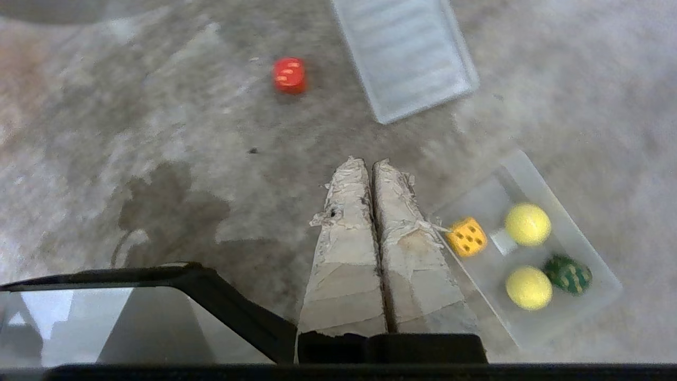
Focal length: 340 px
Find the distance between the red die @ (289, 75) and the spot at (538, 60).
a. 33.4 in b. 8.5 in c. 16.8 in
c.
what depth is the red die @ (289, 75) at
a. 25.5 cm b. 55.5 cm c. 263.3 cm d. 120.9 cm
b.
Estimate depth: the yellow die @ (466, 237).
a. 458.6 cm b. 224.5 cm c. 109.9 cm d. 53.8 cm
d.
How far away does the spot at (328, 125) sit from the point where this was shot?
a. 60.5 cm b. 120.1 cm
a.
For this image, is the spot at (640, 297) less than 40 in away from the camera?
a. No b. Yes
b.
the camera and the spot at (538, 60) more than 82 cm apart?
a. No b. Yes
a.
